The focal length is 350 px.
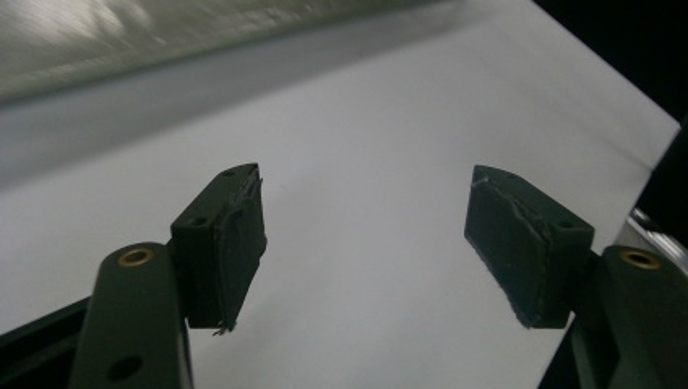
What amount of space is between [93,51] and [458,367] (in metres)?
0.267

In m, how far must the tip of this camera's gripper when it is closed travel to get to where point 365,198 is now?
0.111

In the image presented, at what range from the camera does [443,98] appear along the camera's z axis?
0.981 ft

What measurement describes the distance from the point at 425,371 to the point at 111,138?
0.200 meters

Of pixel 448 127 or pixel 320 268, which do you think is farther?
pixel 448 127

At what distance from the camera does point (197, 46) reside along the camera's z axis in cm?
22.5

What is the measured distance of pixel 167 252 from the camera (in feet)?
0.244

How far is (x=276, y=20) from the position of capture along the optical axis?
26.7cm

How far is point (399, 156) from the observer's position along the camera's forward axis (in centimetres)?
24.6

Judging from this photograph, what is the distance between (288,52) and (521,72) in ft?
0.846

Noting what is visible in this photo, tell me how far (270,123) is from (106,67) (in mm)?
94

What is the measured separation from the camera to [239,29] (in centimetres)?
24.6

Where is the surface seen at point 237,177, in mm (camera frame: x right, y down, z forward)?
(-29, -5, 95)

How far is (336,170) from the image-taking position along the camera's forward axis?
0.723 feet

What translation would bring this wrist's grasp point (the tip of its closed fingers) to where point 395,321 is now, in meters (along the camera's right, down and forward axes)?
(0.022, 0.071, 0.076)

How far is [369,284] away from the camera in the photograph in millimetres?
190

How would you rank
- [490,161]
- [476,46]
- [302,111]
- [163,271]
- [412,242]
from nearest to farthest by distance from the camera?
[163,271] < [412,242] < [302,111] < [490,161] < [476,46]

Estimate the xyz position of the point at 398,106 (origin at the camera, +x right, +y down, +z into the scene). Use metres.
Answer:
(0.042, -0.069, 0.272)

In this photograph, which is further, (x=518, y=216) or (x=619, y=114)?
(x=619, y=114)

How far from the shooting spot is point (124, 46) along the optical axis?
20.9cm

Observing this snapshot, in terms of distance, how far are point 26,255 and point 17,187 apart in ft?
0.110

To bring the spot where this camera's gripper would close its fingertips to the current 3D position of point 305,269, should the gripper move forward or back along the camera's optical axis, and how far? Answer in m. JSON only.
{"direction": "forward", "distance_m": 0.074}

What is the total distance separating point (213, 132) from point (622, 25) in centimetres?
62.8

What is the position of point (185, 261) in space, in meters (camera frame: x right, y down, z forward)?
(-0.033, 0.014, 0.074)

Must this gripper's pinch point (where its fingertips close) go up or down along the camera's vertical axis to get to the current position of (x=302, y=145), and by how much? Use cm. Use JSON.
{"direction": "up", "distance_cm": 2.7}

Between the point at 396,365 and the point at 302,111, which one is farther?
the point at 302,111

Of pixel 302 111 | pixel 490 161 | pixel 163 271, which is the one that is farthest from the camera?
pixel 490 161
